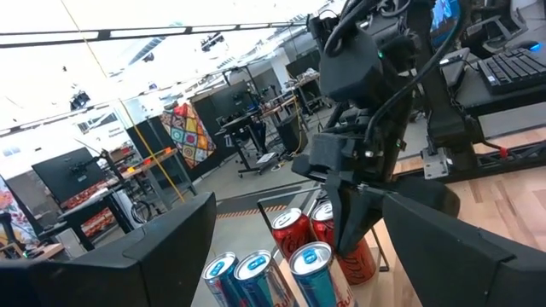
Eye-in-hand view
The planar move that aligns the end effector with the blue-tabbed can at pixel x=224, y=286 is 7.7 centimeters left and 23.0 centimeters down.
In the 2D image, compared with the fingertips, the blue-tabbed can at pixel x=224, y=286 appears lower.
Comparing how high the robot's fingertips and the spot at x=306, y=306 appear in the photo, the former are higher.
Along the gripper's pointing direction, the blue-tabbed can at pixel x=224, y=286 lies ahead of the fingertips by 18.4 centimeters.
